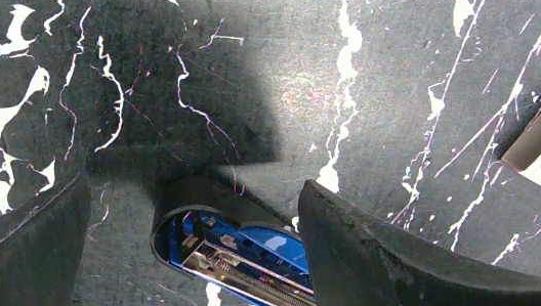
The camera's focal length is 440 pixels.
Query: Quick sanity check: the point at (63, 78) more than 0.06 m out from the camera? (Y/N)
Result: Y
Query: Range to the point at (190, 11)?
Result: Approx. 13.1 cm
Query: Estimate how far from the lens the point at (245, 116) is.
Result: Approx. 15.4 cm
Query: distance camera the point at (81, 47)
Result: Approx. 12.7 cm
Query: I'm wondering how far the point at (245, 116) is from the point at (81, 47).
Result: Approx. 5.9 cm
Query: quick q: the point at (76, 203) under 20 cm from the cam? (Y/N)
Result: Y
